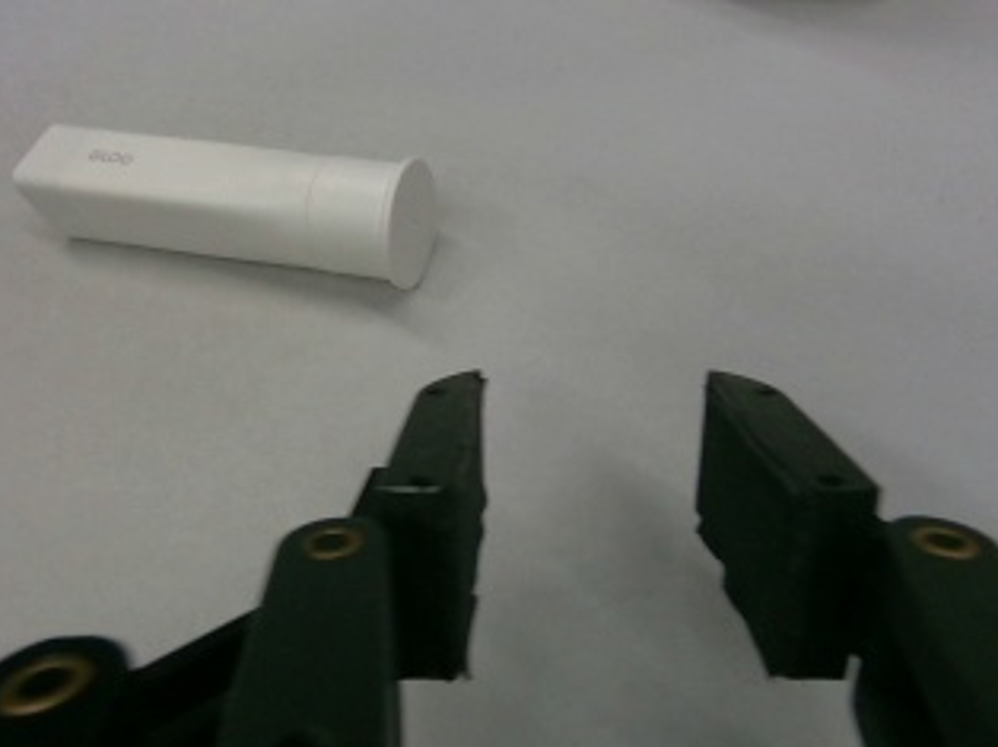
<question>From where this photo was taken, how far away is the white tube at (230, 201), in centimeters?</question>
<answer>14.2</answer>
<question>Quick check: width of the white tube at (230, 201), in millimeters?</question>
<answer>24</answer>
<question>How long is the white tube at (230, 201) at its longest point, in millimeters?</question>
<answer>93</answer>
